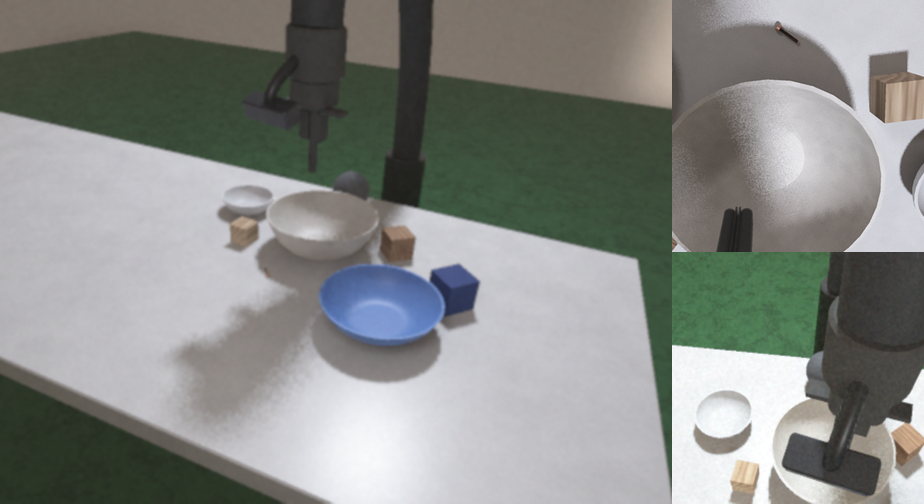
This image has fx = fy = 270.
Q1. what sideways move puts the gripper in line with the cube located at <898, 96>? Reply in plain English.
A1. Roughly 112 millimetres to the right for the cube located at <898, 96>.

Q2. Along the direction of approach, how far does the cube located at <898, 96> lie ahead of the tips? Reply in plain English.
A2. The cube located at <898, 96>: 115 millimetres.

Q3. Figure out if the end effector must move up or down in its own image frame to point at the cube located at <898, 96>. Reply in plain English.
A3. Nudge it up.

